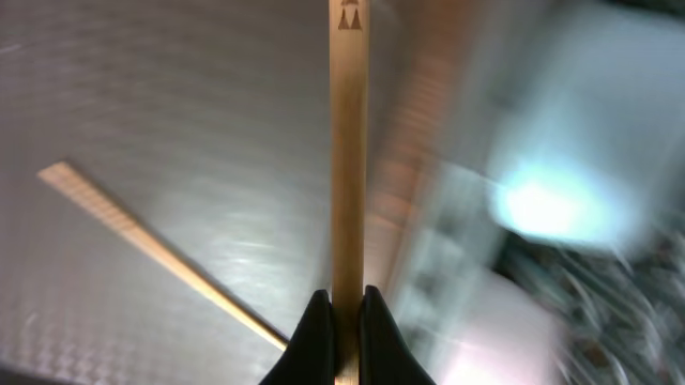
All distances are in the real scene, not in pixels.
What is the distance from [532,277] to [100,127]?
34.4 centimetres

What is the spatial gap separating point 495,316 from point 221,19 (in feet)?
0.983

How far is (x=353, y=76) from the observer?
7.7 centimetres

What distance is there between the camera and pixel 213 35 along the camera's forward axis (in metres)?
0.236

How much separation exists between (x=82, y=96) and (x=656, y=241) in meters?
0.432

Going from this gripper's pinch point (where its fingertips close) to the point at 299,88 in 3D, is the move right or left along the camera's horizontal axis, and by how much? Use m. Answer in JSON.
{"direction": "left", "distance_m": 0.028}

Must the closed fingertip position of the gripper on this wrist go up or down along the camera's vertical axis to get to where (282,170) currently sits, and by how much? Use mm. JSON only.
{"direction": "up", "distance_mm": 50}

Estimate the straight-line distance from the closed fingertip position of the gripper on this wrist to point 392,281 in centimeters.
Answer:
19.4

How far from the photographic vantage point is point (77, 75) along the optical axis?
0.801 ft

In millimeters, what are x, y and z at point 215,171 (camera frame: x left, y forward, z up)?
(93, 261, 14)

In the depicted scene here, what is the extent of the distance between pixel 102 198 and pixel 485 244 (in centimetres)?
29.6

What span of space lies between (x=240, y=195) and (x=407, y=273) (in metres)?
0.144

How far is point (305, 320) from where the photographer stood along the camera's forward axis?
74 mm

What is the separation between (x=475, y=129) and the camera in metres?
0.245

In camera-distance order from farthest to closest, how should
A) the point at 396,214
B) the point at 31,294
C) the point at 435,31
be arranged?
1. the point at 31,294
2. the point at 396,214
3. the point at 435,31

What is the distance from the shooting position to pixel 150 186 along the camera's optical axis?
26.5 cm

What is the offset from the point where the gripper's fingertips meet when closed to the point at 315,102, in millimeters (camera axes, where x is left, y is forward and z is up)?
(17, 151, 98)

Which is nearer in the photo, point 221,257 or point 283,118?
point 283,118

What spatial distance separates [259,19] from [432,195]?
0.173 meters

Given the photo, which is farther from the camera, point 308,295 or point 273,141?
point 308,295

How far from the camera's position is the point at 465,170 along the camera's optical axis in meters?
0.252

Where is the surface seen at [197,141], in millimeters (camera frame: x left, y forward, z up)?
(104, 255, 36)

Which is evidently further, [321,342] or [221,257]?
[221,257]

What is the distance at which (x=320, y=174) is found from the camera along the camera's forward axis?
25.9 centimetres

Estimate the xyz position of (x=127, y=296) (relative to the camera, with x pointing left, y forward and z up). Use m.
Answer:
(0.178, 0.291, -0.090)

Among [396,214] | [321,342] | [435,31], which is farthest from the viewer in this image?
[396,214]

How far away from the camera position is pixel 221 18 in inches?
9.17
